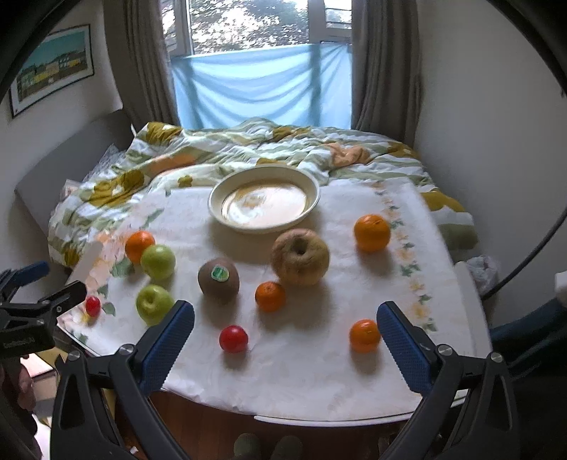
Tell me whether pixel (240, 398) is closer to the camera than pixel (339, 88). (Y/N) Y
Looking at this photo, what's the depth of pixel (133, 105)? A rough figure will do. 1100 millimeters
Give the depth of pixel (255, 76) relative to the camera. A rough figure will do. 1196 millimeters
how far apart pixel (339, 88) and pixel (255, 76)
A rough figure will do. 598 millimeters
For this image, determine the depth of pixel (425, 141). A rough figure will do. 1004 millimeters
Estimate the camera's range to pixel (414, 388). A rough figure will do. 62 millimeters
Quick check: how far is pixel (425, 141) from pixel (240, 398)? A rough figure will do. 1438 millimeters
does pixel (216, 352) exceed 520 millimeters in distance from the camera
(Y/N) N
